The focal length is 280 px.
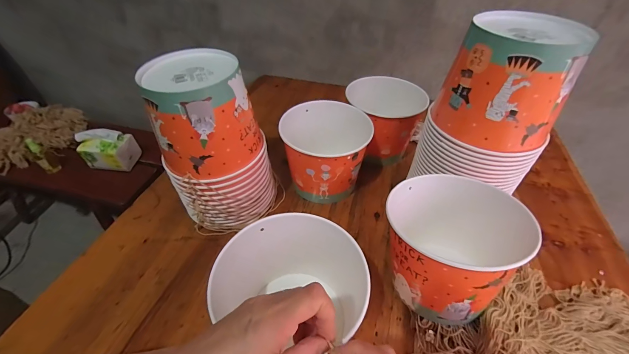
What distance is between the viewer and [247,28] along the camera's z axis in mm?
856

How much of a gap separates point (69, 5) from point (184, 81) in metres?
1.07

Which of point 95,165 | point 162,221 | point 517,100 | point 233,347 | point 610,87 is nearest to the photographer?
point 233,347

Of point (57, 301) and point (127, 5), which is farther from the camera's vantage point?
point (127, 5)

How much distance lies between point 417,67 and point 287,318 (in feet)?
2.48

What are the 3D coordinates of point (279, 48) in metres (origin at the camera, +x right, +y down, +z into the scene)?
(-0.106, -0.392, 0.853)

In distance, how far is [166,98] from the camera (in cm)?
33.4

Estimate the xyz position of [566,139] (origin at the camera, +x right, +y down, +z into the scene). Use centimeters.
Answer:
(72.1, -10.8, 80.1)

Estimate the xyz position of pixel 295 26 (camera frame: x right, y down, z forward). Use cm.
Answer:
(-5.6, -43.4, 80.7)

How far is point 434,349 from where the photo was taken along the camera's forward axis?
1.125 feet

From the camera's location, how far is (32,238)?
1174mm

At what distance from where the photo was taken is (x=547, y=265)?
0.44m

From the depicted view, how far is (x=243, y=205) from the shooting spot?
47.1cm

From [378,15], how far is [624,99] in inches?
25.97

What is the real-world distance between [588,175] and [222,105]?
40.96 inches

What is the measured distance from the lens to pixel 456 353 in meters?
0.33

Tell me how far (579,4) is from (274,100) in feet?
2.44

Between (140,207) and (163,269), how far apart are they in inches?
5.87

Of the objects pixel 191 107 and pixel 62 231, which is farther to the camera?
pixel 62 231

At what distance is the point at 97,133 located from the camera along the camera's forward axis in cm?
85.7

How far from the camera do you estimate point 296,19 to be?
79.4cm

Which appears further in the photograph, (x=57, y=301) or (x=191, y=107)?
(x=57, y=301)

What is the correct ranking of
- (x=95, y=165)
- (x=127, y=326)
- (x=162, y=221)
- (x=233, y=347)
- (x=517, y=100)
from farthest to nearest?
1. (x=95, y=165)
2. (x=162, y=221)
3. (x=127, y=326)
4. (x=517, y=100)
5. (x=233, y=347)
